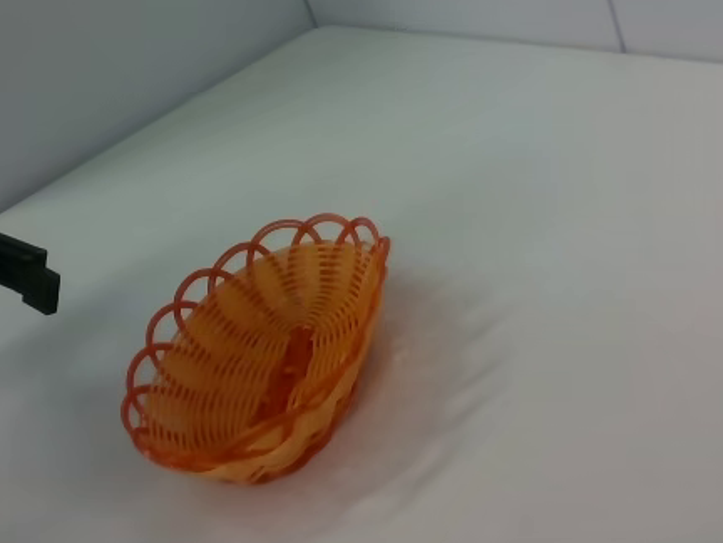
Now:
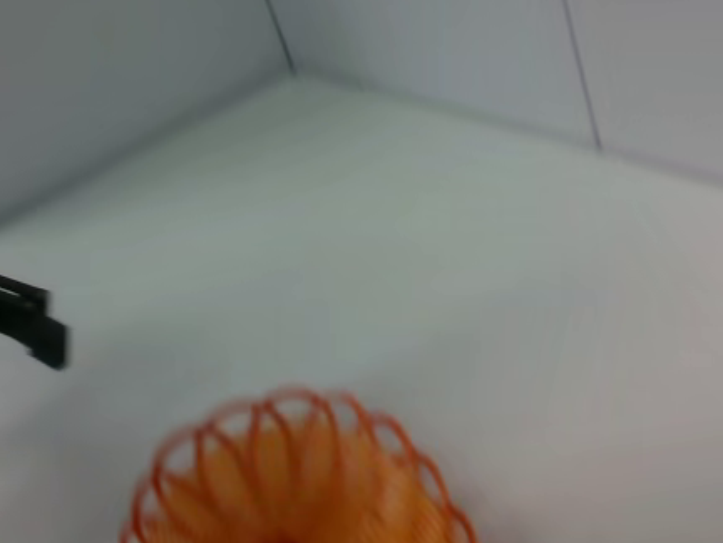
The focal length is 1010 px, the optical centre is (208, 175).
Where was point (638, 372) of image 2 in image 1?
[674, 221]
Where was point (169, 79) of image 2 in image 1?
[196, 40]
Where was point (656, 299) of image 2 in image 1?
[686, 162]
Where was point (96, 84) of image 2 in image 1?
[126, 46]
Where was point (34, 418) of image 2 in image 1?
[93, 331]
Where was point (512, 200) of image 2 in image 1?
[541, 102]
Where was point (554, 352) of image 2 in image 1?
[592, 216]
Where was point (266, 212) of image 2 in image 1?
[301, 142]
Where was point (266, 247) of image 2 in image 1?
[304, 170]
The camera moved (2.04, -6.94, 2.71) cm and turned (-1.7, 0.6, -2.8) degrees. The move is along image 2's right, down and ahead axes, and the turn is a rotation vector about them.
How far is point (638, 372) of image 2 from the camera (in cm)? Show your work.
Match in image 1: (674, 221)
Lens distortion: small
With the camera's turn undone = (674, 221) rotated by (1.7, -0.6, 2.8) degrees = (659, 213)
Parallax in y = 213 - 372 = -159 px
Pixels from centre = 213 - 175 = 38 px
Depth = (focal length × move down - pixels from centre × move ahead) / parallax = (1010 × (-6.94) - 38 × 2.71) / (-159) = (-7009.4 - 102.98) / (-159) = -7112.38 / (-159) = 44.7 cm
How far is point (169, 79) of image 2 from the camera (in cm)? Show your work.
Match in image 1: (196, 40)
Lens distortion: small
With the camera's turn undone = (196, 40) rotated by (1.7, -0.6, 2.8) degrees = (193, 9)
Parallax in y = 9 - 79 = -70 px
Pixels from centre = 9 - 175 = -166 px
Depth = (focal length × move down - pixels from centre × move ahead) / parallax = (1010 × (-6.94) - (-166) × 2.71) / (-70) = (-7009.4 - (-449.86)) / (-70) = -6559.54 / (-70) = 93.7 cm
